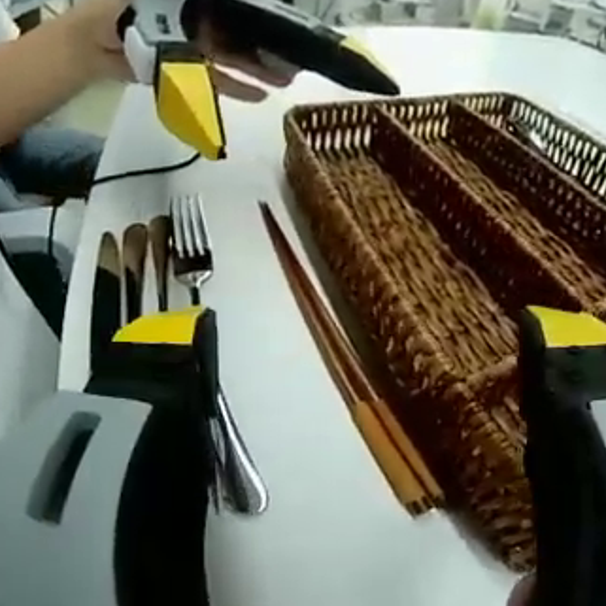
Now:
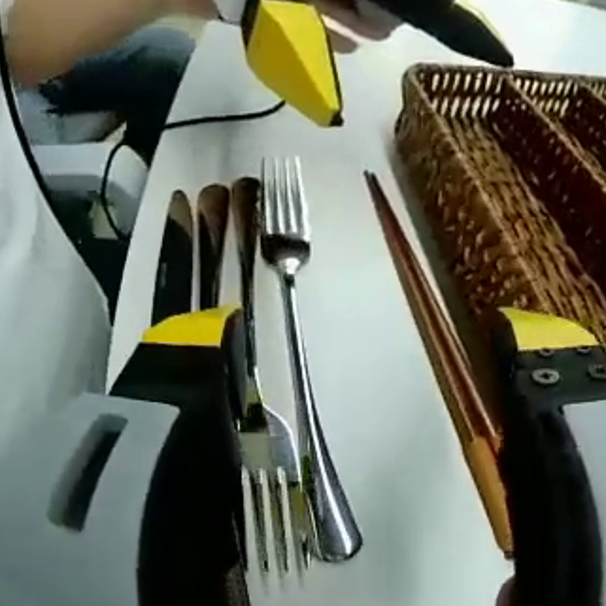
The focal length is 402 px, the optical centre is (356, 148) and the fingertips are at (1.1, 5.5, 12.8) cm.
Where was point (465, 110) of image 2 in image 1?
[348, 140]
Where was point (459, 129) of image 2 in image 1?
[344, 158]
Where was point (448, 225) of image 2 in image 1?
[324, 235]
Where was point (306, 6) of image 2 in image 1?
[198, 65]
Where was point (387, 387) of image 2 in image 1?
[286, 370]
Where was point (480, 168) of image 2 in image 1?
[359, 188]
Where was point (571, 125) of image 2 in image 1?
[451, 139]
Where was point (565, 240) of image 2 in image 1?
[439, 237]
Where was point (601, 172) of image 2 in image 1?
[476, 176]
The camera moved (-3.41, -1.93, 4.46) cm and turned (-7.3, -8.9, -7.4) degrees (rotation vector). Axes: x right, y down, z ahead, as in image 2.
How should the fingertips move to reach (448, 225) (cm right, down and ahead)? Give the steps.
Match in image 1: (324, 235)
Lens distortion: small
Corrected for the turn = (324, 235) rotated by (7.3, 8.9, 7.4) degrees = (379, 182)
Disparity in x = 379 - 448 = -69 px
Pixels from centre = 379 - 356 = 23 px
Depth = (focal length * move right - pixels from centre * move ahead) / disparity = (402 * (-3.41) - 23 * 4.46) / (-69) = (-1370.82 - 102.58) / (-69) = -1473.4 / (-69) = 21.4 cm
Right of the camera ≈ 5.0 cm
Down from the camera ≈ 4.2 cm
From the fingertips = (right, down, depth) - fingertips = (5.0, 4.2, 21.4) - (1.1, 5.5, 12.8) = (3.9, -1.3, 8.6) cm
Would closing now pinch that exact spot? no
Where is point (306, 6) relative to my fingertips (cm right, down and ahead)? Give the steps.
Match in image 1: (198, 65)
Lens distortion: too large to triangulate
Depth by eye ≈ 14.1 cm
Right of the camera ≈ -1.9 cm
Down from the camera ≈ -5.2 cm
From the fingertips = (right, down, depth) - fingertips = (-1.9, -5.2, 14.1) - (1.1, 5.5, 12.8) = (-3.0, -10.7, 1.3) cm
Would closing now pinch that exact spot? no
